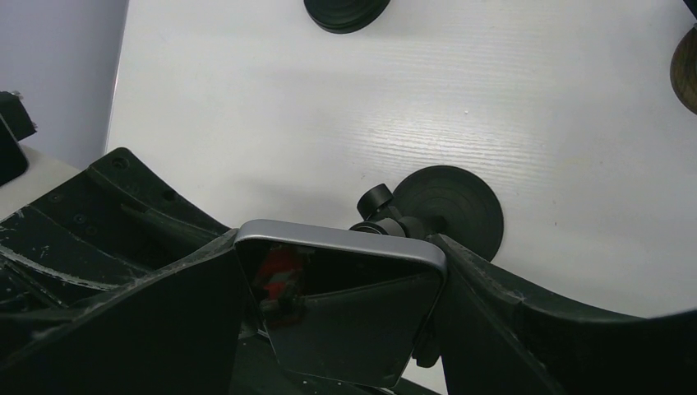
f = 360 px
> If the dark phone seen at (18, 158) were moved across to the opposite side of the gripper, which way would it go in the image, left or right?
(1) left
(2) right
(2) right
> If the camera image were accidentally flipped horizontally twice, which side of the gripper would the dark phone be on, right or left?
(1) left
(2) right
(1) left
